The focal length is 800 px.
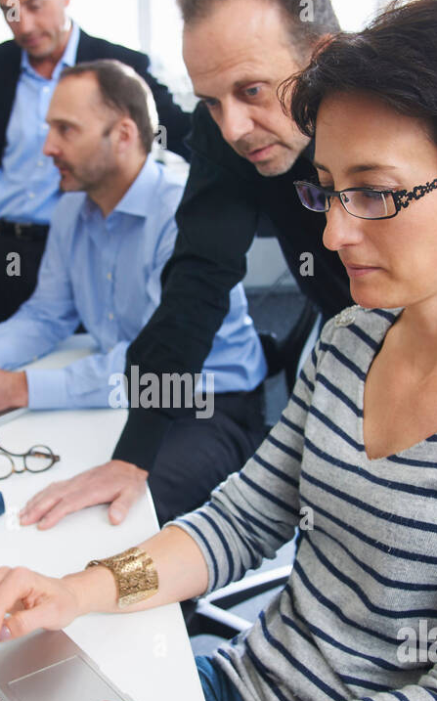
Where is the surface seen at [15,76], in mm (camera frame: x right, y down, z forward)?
(-727, -965, 2908)

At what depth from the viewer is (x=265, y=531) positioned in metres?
1.10

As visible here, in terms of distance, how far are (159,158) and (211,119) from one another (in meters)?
6.47

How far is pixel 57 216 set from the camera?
224cm

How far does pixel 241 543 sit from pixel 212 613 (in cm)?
96

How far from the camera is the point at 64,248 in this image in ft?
7.10

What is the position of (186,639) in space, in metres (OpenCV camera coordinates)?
(-0.04, 0.33, 0.88)

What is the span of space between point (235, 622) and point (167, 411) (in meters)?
0.82

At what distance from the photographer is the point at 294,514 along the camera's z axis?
1.10 metres

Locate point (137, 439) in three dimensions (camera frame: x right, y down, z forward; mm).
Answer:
(-138, 152, 1337)

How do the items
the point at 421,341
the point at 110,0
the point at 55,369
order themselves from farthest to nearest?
the point at 110,0
the point at 55,369
the point at 421,341

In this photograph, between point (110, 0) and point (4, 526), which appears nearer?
point (4, 526)

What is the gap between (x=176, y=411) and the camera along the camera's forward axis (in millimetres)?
1410

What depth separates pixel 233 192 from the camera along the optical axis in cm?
162

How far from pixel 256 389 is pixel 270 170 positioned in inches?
26.0

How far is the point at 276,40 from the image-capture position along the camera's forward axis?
1.37 meters

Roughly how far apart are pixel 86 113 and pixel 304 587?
4.87 feet

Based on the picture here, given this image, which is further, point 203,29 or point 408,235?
point 203,29

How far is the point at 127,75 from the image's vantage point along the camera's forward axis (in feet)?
7.06

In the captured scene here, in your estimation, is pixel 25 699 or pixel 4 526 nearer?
pixel 25 699

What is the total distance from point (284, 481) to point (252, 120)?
0.64m

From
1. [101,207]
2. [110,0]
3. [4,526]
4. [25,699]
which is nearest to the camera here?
[25,699]

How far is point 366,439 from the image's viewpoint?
940mm
